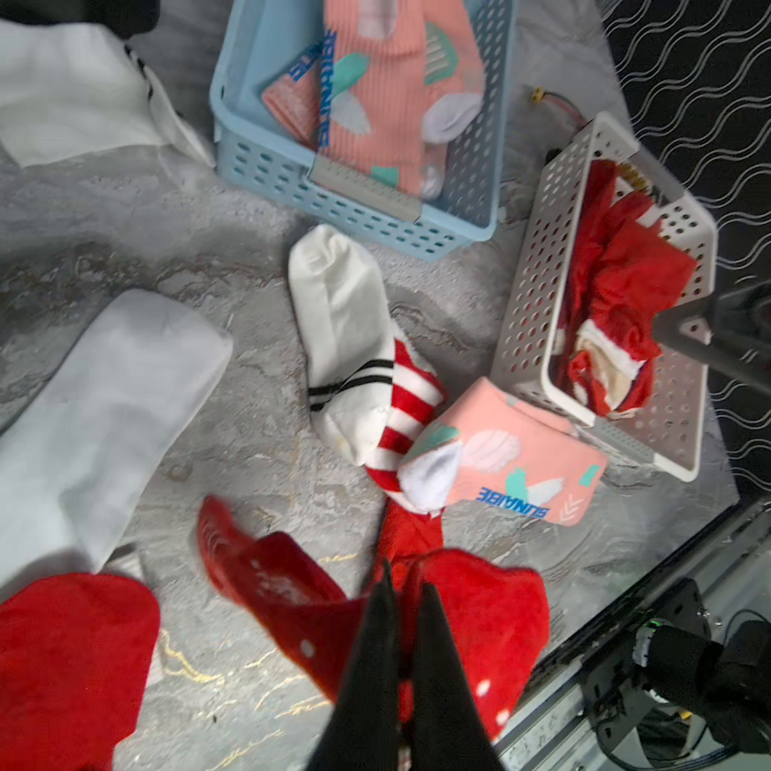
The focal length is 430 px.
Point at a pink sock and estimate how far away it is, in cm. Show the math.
Location: (372, 103)
Endpoints: (321, 96), (423, 98)
Size in the image = sqrt((423 - 321)^2 + (98 - 96)^2) = 102 px
Actual size ≈ 8.0 cm
Depth = focal length * actual size / size in the image = 430 * 8.0 / 102 = 33.7 cm
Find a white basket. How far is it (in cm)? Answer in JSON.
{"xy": [604, 137], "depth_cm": 44.9}
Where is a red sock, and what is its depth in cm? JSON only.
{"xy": [68, 640], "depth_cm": 23.5}
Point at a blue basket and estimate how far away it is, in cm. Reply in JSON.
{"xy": [441, 231], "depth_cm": 34.2}
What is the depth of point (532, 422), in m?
0.337
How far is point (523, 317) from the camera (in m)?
0.402
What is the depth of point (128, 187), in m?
0.298
